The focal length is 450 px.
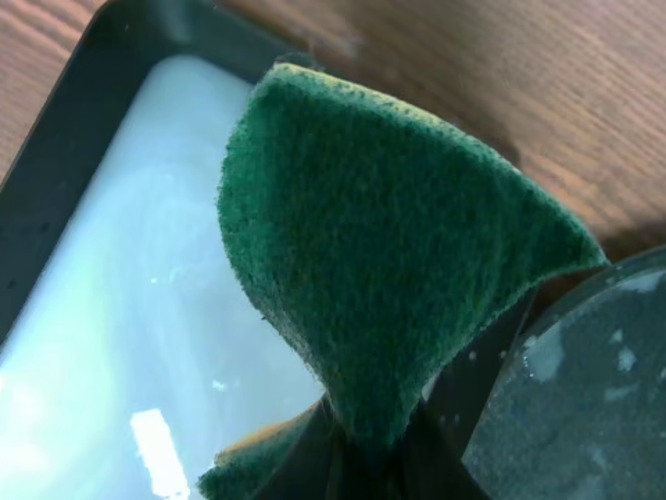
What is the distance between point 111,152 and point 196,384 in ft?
0.332

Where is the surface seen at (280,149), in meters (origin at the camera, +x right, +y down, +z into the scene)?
(-0.009, -0.017, 0.078)

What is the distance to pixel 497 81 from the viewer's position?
215mm

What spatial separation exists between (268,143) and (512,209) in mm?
44

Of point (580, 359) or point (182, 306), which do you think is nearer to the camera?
point (182, 306)

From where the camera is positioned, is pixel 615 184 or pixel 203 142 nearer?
pixel 203 142

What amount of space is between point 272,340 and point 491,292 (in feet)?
0.447

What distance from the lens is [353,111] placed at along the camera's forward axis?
0.076 meters

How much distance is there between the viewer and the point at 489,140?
0.214 meters

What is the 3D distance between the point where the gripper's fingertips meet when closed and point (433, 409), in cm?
11.2

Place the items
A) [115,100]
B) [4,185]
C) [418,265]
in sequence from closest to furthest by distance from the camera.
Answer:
[418,265] < [4,185] < [115,100]

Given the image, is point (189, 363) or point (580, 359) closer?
point (189, 363)

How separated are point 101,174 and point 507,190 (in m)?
0.168

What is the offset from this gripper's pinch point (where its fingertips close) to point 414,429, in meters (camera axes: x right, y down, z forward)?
(0.006, -0.005, -0.023)

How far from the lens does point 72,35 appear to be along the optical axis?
7.53 inches

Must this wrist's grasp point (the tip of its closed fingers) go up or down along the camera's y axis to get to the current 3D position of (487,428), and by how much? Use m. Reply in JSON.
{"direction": "down", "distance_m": 0.052}

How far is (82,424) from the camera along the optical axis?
0.189 metres

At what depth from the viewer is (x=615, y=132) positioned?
223mm

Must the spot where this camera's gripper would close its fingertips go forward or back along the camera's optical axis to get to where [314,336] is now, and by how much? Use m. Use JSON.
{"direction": "back", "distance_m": 0.018}

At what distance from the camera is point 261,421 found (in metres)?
0.197

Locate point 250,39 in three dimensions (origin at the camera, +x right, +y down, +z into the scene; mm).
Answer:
(-29, -75, 164)

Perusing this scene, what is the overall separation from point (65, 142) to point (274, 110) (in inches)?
4.83

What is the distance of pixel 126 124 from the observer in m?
0.191

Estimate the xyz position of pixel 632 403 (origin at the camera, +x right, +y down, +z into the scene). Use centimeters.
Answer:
(15.6, 8.0, 22.0)

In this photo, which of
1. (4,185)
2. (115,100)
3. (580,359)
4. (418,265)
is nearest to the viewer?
(418,265)

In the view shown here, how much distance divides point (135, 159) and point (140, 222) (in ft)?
0.086

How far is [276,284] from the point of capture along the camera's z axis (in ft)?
0.258
